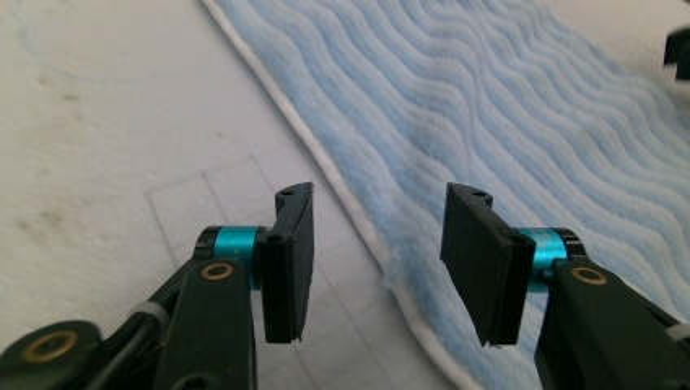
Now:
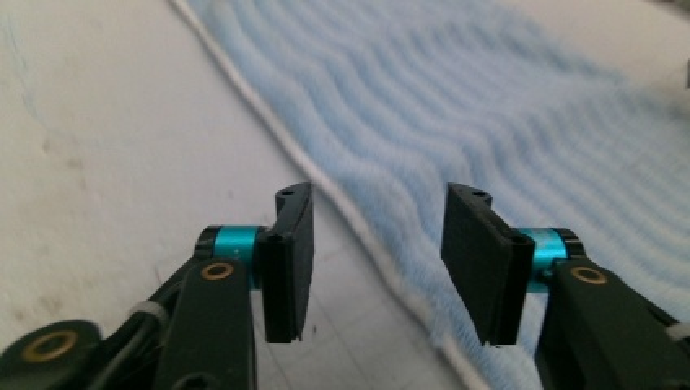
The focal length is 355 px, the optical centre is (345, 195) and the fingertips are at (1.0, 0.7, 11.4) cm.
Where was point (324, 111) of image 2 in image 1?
[311, 66]
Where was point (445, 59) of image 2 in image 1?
[430, 23]
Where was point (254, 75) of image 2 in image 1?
[244, 25]
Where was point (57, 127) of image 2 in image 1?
[52, 63]
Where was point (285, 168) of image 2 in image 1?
[273, 115]
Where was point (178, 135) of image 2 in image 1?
[170, 77]
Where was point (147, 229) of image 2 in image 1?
[140, 160]
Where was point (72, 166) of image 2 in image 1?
[68, 100]
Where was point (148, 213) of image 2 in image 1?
[142, 145]
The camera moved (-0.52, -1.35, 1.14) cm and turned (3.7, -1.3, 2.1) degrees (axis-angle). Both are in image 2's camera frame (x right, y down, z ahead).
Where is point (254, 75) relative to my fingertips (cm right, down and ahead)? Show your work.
Same point in image 1: (244, 25)
Lens distortion: small
Corrected for the turn = (244, 25) rotated by (-3.7, 1.3, -2.1) degrees = (250, 57)
Parallax in y = 57 - 75 = -18 px
Pixels from centre = 57 - 195 = -138 px
Depth = (focal length * move down - pixels from centre * move ahead) / parallax = (355 * (-1.35) - (-138) * 1.14) / (-18) = (-479.25 - (-157.32)) / (-18) = -321.93 / (-18) = 17.9 cm
Right of the camera = (x - centre x) * depth / focal length = (254 - 345) * 17.9 / 355 = -4.6 cm
Down from the camera = (y - centre y) * depth / focal length = (75 - 195) * 17.9 / 355 = -6.1 cm
From the fingertips = (right, down, depth) - fingertips = (-4.6, -6.1, 17.9) - (1.0, 0.7, 11.4) = (-5.6, -6.8, 6.5) cm
Between the fingers? no
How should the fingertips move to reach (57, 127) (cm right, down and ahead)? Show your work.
Same point in image 1: (52, 63)
Lens distortion: small
Corrected for the turn = (52, 63) rotated by (-3.7, 1.3, -2.1) degrees = (67, 101)
Parallax in y = 101 - 127 = -26 px
Pixels from centre = 101 - 195 = -94 px
Depth = (focal length * move down - pixels from centre * move ahead) / parallax = (355 * (-1.35) - (-94) * 1.14) / (-26) = (-479.25 - (-107.16)) / (-26) = -372.09 / (-26) = 14.3 cm
Right of the camera = (x - centre x) * depth / focal length = (57 - 345) * 14.3 / 355 = -11.6 cm
Down from the camera = (y - centre y) * depth / focal length = (127 - 195) * 14.3 / 355 = -2.7 cm
From the fingertips = (right, down, depth) - fingertips = (-11.6, -2.7, 14.3) - (1.0, 0.7, 11.4) = (-12.6, -3.4, 2.9) cm
Between the fingers? no
